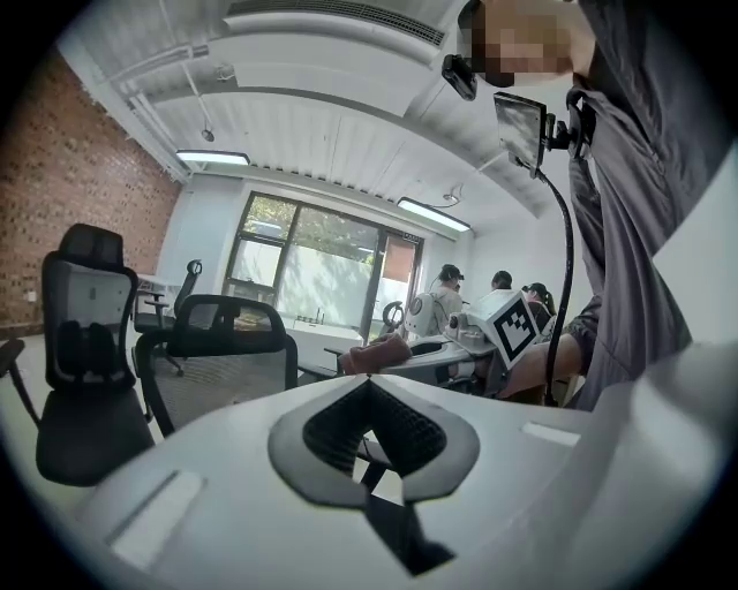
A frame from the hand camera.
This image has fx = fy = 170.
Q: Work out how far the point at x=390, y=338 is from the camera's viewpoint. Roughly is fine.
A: About 8in from the camera.
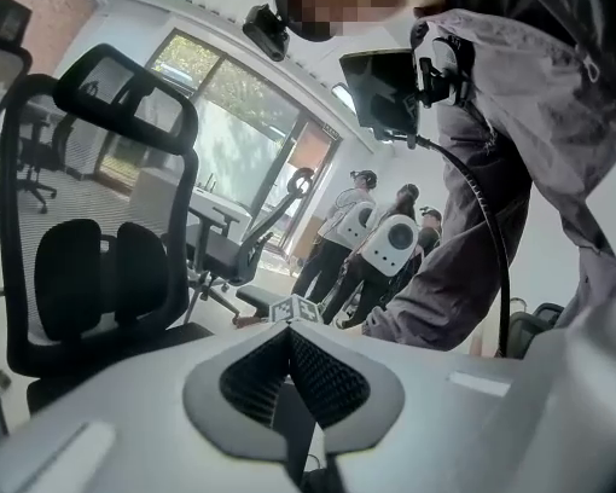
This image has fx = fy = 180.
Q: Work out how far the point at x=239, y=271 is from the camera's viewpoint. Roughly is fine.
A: About 37in from the camera.
